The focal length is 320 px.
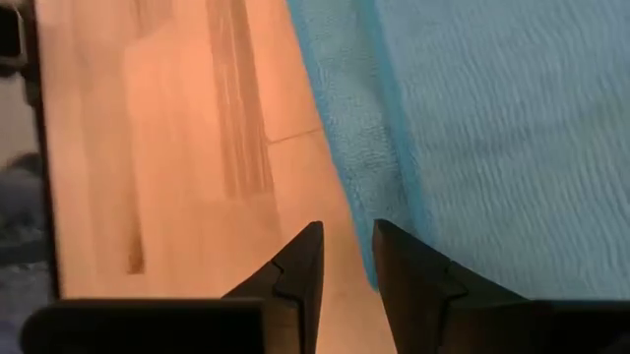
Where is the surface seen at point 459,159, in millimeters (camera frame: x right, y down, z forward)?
(49, -6, 110)

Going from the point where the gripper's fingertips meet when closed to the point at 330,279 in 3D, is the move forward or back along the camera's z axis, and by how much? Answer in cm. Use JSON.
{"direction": "forward", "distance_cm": 2.2}

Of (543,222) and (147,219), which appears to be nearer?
(543,222)

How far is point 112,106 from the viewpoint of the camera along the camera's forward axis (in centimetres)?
19.9

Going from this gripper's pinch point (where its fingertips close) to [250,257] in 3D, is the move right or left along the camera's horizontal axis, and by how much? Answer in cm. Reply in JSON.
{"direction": "left", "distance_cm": 4.1}

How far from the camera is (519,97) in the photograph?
0.101 m

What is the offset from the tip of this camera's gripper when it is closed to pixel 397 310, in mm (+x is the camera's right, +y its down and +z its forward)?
(10, 16, -26)

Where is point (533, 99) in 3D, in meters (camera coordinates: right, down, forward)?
(0.068, -0.025, 0.100)

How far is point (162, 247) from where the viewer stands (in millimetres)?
178

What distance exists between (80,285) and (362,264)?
0.204 metres

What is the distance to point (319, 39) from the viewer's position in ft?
0.440

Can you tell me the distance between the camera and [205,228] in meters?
0.163

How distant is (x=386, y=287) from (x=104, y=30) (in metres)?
0.229

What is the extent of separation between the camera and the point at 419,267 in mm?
71

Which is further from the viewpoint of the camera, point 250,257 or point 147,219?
point 147,219

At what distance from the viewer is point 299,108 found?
13.8 cm

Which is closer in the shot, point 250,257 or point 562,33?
point 562,33

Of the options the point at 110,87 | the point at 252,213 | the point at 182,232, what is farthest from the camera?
the point at 110,87

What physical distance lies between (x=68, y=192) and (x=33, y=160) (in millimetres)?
47

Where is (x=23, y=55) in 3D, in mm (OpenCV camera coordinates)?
(-206, -87, 223)

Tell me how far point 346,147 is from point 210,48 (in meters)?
0.091

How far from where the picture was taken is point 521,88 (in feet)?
0.333

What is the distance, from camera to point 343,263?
0.422 feet

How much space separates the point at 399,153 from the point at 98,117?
194 mm

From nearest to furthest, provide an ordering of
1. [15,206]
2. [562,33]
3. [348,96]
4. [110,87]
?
1. [562,33]
2. [348,96]
3. [110,87]
4. [15,206]

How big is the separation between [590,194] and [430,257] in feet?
0.191

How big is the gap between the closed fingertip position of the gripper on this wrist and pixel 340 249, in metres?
0.022
